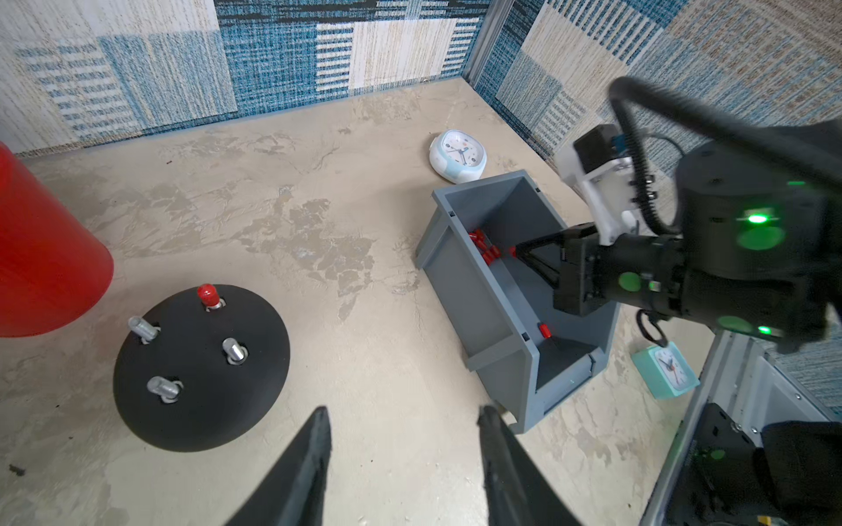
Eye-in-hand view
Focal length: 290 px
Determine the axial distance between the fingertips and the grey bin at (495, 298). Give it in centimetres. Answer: About 17.2 centimetres along the axis.
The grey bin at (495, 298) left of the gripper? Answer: no
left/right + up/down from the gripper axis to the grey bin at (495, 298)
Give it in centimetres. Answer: Shift 8.5 centimetres right and 7.4 centimetres down.
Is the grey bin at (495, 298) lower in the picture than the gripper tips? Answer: No.
